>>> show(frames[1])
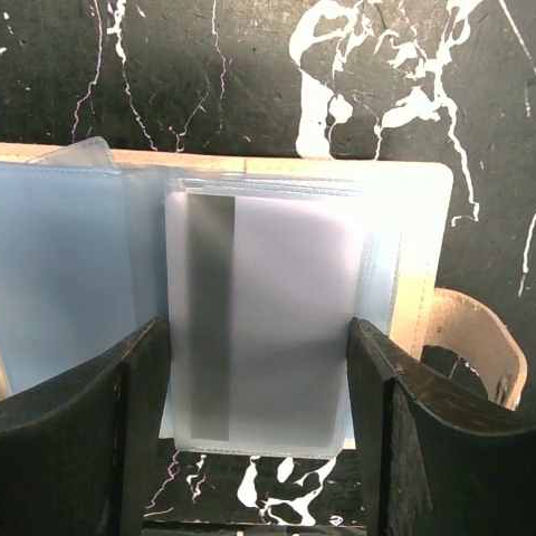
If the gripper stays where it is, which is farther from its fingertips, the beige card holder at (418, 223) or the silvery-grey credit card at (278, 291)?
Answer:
The beige card holder.
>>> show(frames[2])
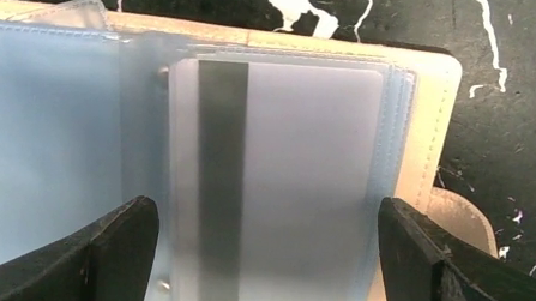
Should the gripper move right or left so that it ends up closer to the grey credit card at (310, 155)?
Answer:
Right.
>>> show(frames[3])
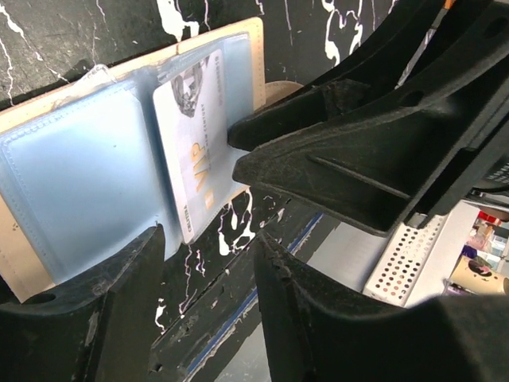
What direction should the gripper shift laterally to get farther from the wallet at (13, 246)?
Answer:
Right.
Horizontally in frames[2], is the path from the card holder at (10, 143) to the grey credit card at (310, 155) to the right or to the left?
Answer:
Right.
